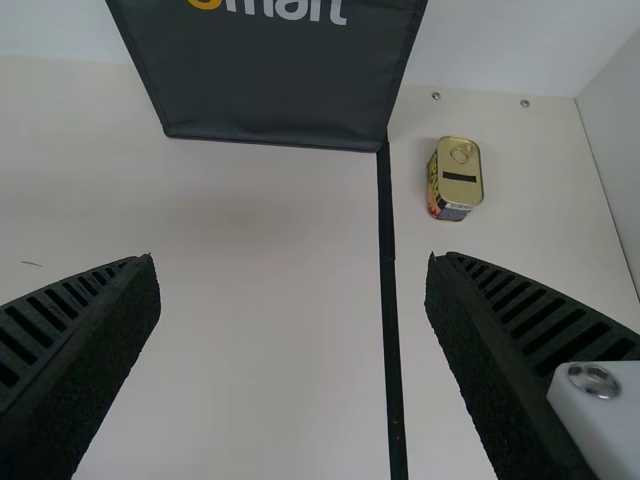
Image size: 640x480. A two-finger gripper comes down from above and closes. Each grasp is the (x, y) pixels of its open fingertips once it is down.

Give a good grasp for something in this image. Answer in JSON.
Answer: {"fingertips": [[418, 197], [484, 207]]}

